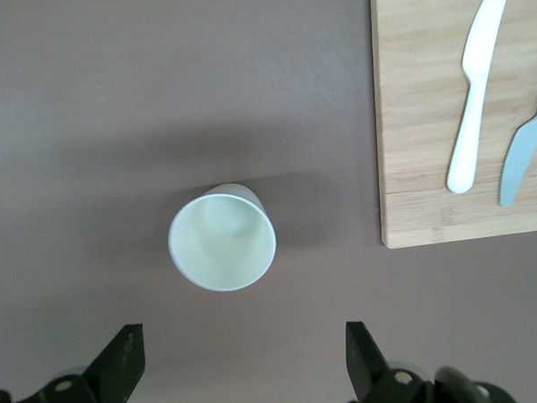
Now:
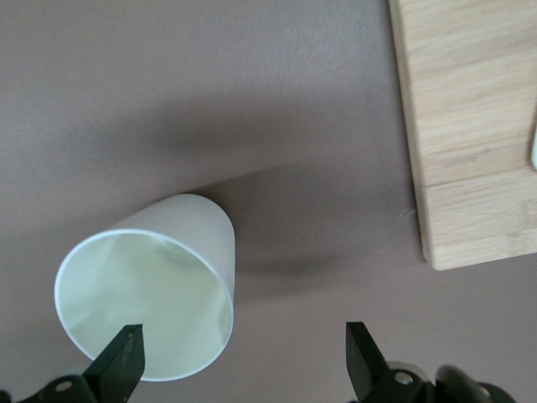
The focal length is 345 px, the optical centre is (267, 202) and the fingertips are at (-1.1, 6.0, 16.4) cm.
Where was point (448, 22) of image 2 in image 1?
[405, 100]
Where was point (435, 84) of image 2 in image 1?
[396, 133]
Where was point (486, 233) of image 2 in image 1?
[420, 226]
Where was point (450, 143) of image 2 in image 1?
[402, 168]
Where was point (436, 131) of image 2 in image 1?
[394, 160]
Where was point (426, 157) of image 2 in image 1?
[387, 175]
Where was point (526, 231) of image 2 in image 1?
[443, 227]
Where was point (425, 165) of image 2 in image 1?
[387, 180]
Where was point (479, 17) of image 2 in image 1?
[422, 99]
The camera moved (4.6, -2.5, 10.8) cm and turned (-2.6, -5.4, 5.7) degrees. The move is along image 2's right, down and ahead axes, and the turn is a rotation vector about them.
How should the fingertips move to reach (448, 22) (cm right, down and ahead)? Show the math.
Same point in image 1: (405, 100)
Lens distortion: small
Without the rotation = (405, 100) rotated by (2.6, 5.4, -5.7) degrees = (434, 62)
Shift in y = 62 - 22 = 40 px
Pixels from centre = 62 - 202 = -140 px
Depth = (focal length · move down - pixels from centre · move ahead) / shift = (345 · (-2.5) - (-140) · 10.8) / 40 = (-862.5 - (-1512)) / 40 = 649.5 / 40 = 16.2 cm
Right of the camera ≈ 8.6 cm
Down from the camera ≈ -8.6 cm
Offset = (right, down, depth) - fingertips = (8.6, -8.6, 16.2) - (-1.1, 6.0, 16.4) = (9.7, -14.6, -0.2) cm
Between the fingers? no
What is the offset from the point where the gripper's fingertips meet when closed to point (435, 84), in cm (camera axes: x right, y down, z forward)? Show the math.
Same point in image 1: (396, 133)
Lens distortion: small
Without the rotation = (396, 133) rotated by (2.6, 5.4, -5.7) degrees = (427, 99)
Shift in y = 99 - 84 = 15 px
Pixels from centre = 99 - 202 = -103 px
Depth = (focal length · move down - pixels from centre · move ahead) / shift = (345 · (-2.5) - (-103) · 10.8) / 15 = (-862.5 - (-1112.4)) / 15 = 249.9 / 15 = 16.7 cm
Right of the camera = (x - centre x) · depth / focal length = (435 - 267) · 16.7 / 345 = 8.1 cm
Down from the camera = (y - centre y) · depth / focal length = (84 - 202) · 16.7 / 345 = -5.7 cm
Offset = (right, down, depth) - fingertips = (8.1, -5.7, 16.7) - (-1.1, 6.0, 16.4) = (9.2, -11.7, 0.3) cm
Between the fingers? no
